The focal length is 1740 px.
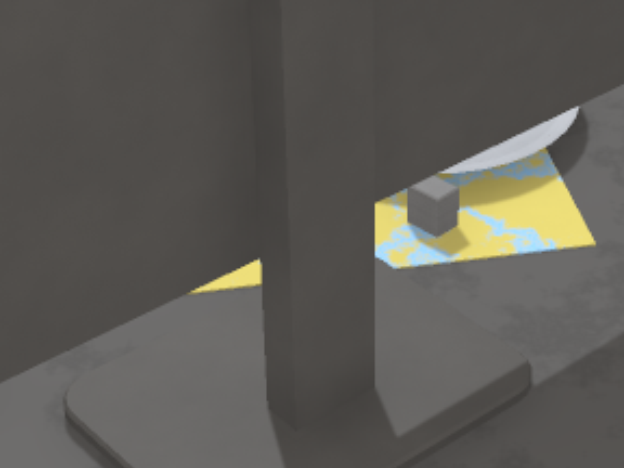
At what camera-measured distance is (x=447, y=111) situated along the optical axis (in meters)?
0.937

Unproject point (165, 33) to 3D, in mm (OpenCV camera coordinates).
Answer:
(-66, -90, 786)

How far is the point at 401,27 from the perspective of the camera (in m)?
0.884

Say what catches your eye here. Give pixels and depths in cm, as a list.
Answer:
- block (434,206): 107.8 cm
- monitor (150,18): 77.7 cm

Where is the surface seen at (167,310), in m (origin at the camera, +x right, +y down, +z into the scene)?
(-0.084, 0.045, 1.038)

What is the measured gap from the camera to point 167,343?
995 millimetres

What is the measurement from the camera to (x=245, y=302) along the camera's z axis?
3.361 feet

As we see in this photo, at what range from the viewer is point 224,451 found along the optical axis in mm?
919

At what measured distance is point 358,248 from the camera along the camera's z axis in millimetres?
897

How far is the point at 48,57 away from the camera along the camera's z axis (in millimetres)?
751

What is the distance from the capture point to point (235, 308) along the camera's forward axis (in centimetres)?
102.0
